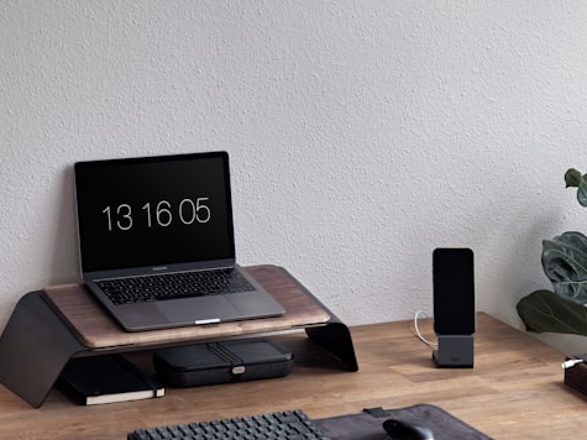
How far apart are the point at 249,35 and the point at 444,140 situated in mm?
480

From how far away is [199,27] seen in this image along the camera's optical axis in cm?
274

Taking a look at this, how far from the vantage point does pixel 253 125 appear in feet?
9.26

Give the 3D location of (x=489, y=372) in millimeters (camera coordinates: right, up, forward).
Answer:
(364, -283, 2732)

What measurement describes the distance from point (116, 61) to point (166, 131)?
0.16 meters

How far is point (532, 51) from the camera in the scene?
303cm

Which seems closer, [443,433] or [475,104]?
[443,433]

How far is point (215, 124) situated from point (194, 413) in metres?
0.61

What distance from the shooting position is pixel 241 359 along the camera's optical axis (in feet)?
8.61

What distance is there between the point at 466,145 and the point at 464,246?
0.70 ft

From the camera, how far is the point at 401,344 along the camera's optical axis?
2890mm

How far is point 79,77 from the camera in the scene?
266cm

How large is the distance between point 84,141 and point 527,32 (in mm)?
947

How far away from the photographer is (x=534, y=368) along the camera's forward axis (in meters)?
2.76

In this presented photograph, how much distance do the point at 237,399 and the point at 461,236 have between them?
74 centimetres

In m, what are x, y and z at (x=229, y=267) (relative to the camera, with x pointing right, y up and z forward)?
(-0.12, -0.09, 2.78)

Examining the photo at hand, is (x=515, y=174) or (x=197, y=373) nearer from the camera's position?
(x=197, y=373)

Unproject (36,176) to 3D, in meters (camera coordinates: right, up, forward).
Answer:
(-0.47, 0.08, 2.66)

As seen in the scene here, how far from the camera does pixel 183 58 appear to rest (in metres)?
2.74

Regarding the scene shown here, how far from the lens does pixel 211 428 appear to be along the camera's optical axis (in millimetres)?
2283
